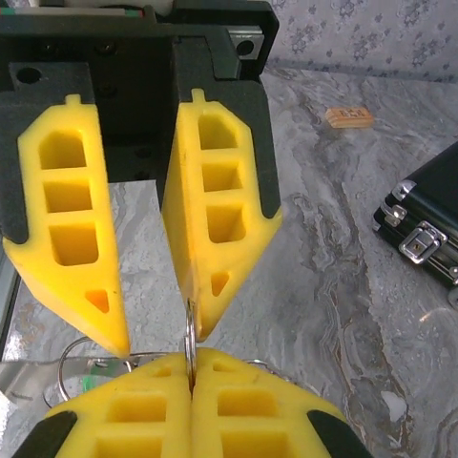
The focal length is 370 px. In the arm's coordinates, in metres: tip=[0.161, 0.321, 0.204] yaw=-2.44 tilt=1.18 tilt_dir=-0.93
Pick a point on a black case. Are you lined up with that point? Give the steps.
Black case: pixel (435, 217)
Spot straight below the gripper: below the picture
Gap right in the picture ≈ 0.241 m
Gap up in the picture ≈ 0.192 m
Picture right, in the arm's axes = (cos(yaw), sin(yaw)) = (cos(-2.44), sin(-2.44)) = (-0.764, -0.645)
Picture up, in the arm's axes = (-sin(yaw), cos(yaw)) = (0.645, -0.764)
Move = gap right × picture right + gap up × picture up = 0.241 × (-0.764, -0.645) + 0.192 × (0.645, -0.764) = (-0.060, -0.302) m
Target = tip + move = (0.161, 0.321) + (-0.060, -0.302) = (0.101, 0.019) m
Length of the move = √((-0.060)² + (-0.302)²) = 0.308 m
Lined up (within 0.02 m)? 0.308 ≥ 0.02, so no
